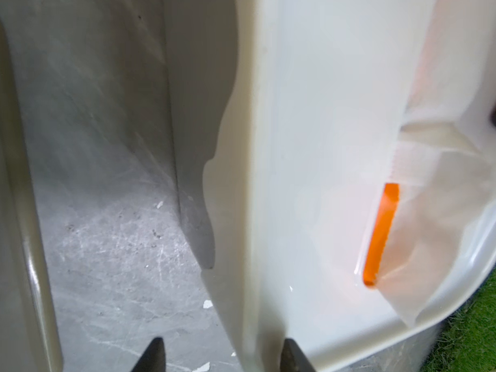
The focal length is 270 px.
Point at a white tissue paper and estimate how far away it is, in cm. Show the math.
Position in the image: (442, 175)
Opposite edges: (404, 322), (455, 127)
Apparent span = sqrt((455 - 404)**2 + (322 - 127)**2) = 202 px
True span ~ 6.4 cm
Distance = focal length * true span / apparent span = 270 * 6.4 / 202 = 8.6 cm
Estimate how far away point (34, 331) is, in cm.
14.5
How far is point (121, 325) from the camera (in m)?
0.167
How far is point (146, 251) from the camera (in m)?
0.158
